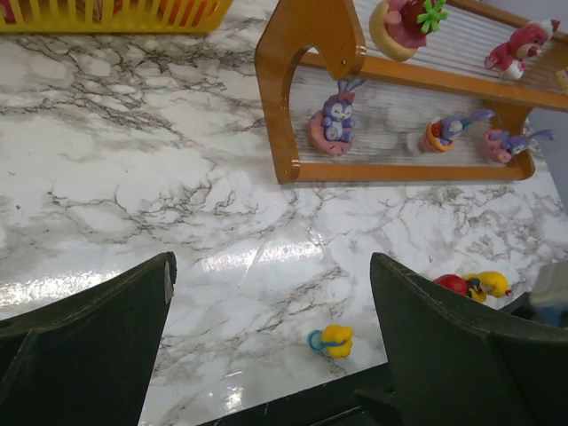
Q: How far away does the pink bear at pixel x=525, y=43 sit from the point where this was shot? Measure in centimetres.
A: Around 36.8 cm
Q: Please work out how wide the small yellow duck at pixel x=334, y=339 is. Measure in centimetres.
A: Around 2.9 cm
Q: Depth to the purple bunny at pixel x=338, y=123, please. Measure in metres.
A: Around 0.421 m
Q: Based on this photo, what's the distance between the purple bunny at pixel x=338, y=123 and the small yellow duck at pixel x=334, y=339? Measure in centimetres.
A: Around 24.8 cm
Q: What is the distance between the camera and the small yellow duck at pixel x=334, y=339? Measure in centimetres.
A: Around 33.1 cm
